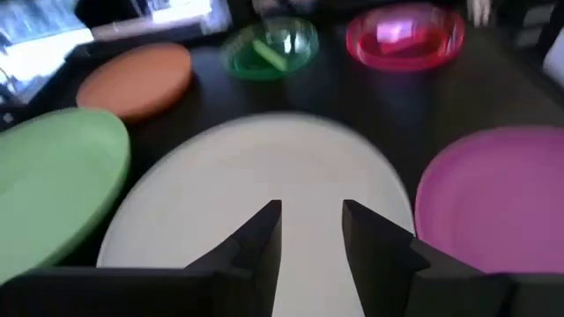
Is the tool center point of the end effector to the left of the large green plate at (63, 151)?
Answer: nope
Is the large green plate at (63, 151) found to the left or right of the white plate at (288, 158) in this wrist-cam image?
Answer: left
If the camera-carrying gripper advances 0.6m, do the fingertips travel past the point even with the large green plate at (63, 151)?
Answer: yep
